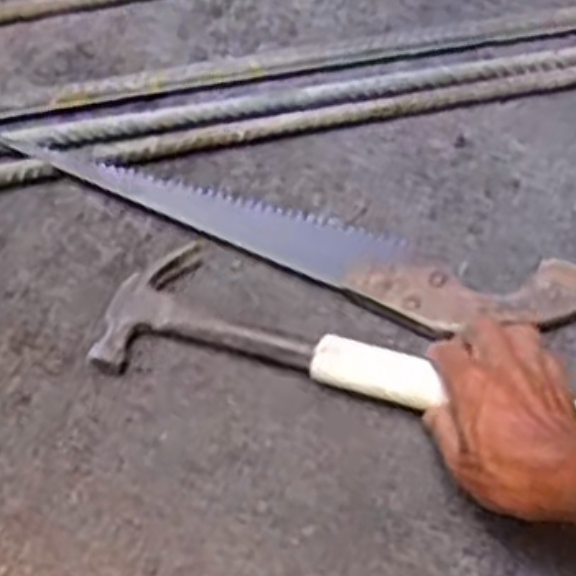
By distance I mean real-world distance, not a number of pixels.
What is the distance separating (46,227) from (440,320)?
30.3cm

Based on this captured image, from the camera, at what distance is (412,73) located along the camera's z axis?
2.854 feet

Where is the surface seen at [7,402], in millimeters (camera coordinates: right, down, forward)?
(-192, 78, 760)

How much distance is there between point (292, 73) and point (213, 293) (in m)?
0.20

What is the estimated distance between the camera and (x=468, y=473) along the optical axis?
0.63 m

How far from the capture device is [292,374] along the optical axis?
748 millimetres

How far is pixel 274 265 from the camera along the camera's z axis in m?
0.79

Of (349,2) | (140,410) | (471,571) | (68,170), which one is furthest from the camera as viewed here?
(349,2)

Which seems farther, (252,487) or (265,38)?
(265,38)

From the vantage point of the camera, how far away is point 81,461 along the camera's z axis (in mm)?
736

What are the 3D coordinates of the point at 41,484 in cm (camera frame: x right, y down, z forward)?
(-16.1, 12.9, 73.0)

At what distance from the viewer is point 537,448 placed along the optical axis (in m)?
0.59

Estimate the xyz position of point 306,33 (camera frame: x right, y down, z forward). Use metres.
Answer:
(0.016, -0.211, 0.901)

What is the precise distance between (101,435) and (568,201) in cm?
38.0

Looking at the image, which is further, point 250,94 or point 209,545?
point 250,94

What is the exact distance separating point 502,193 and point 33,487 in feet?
1.30

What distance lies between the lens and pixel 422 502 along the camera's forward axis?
70.6 centimetres

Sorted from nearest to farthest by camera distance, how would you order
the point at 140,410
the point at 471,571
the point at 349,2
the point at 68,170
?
the point at 471,571 → the point at 140,410 → the point at 68,170 → the point at 349,2

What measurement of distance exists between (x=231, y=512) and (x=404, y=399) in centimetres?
13.3

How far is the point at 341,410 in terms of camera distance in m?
0.74

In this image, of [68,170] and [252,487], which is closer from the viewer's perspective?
[252,487]

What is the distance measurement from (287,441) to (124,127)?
287 millimetres

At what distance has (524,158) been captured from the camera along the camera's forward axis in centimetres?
83.5
